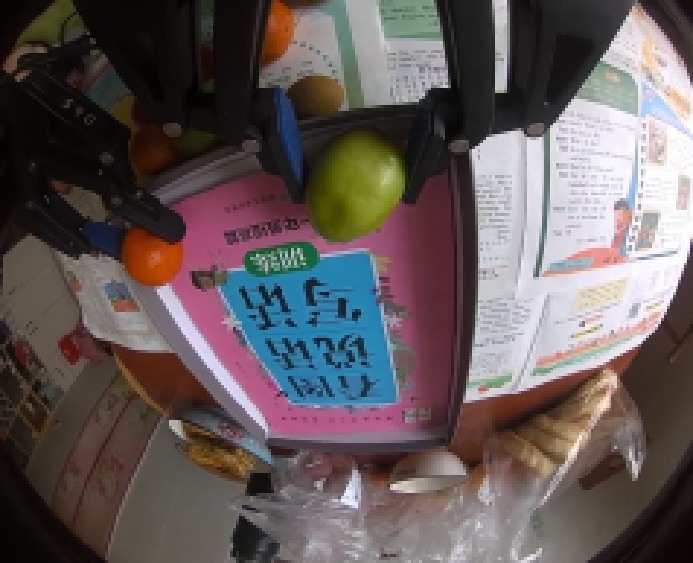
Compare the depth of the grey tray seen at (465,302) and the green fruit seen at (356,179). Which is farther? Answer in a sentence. For the grey tray seen at (465,302) versus the green fruit seen at (356,179), the deeper object is the grey tray.
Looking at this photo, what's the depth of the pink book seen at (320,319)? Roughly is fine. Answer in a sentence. In camera coordinates, the pink book seen at (320,319) has a depth of 182 mm.
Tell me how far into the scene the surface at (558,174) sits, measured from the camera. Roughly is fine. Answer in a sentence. Along the camera's viewing axis, the surface at (558,174) is 120 mm out.
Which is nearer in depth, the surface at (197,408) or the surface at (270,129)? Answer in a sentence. Of the surface at (270,129) and the surface at (197,408), the one nearer the lens is the surface at (270,129).
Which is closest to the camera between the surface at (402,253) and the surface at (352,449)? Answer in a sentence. Out of the surface at (402,253) and the surface at (352,449), closest to the camera is the surface at (402,253).
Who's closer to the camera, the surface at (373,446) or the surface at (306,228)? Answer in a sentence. From the camera's viewpoint, the closer of the surface at (373,446) and the surface at (306,228) is the surface at (306,228).
